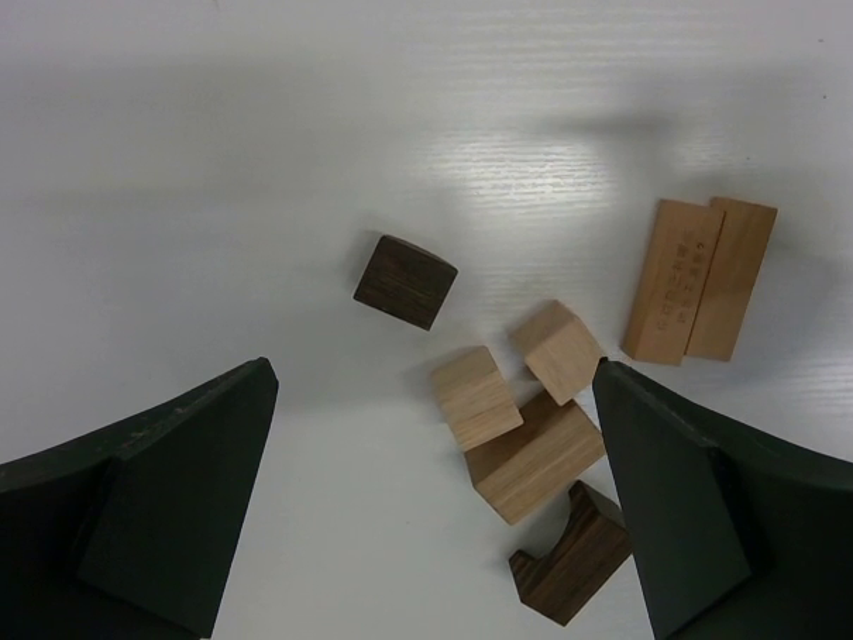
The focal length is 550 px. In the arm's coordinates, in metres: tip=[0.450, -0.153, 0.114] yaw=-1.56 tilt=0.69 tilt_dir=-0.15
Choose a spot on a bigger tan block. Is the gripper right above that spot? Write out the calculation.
Bigger tan block: pixel (536, 457)
Spot straight below the gripper: (412, 307)
Gap right in the image ≈ 0.052 m
Gap up in the image ≈ -0.068 m
Image right, in the arm's axes = (cos(yaw), sin(yaw)) = (cos(-1.56), sin(-1.56)) = (0.011, -1.000)
Image up, in the arm's axes = (-sin(yaw), cos(yaw)) = (1.000, 0.011)
Move = gap right × image right + gap up × image up = 0.052 × (0.011, -1.000) + (-0.068) × (1.000, 0.011) = (-0.067, -0.053) m
New position = tip + move = (0.450, -0.153) + (-0.067, -0.053) = (0.383, -0.206) m
Distance to move = √((-0.067)² + (-0.053)²) = 0.085 m
Lined up (within 0.02 m)? 0.085 ≥ 0.02, so no
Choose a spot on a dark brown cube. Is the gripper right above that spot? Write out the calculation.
Dark brown cube: pixel (403, 282)
Spot straight below the gripper: (412, 307)
Gap right in the image ≈ -0.004 m
Gap up in the image ≈ 0.011 m
Image right, in the arm's axes = (cos(yaw), sin(yaw)) = (cos(-1.56), sin(-1.56)) = (0.011, -1.000)
Image up, in the arm's axes = (-sin(yaw), cos(yaw)) = (1.000, 0.011)
Move = gap right × image right + gap up × image up = -0.004 × (0.011, -1.000) + 0.011 × (1.000, 0.011) = (0.011, 0.004) m
New position = tip + move = (0.450, -0.153) + (0.011, 0.004) = (0.461, -0.149) m
Distance to move = √(0.011² + 0.004²) = 0.012 m
Lined up (within 0.02 m)? 0.012 < 0.02, so yes
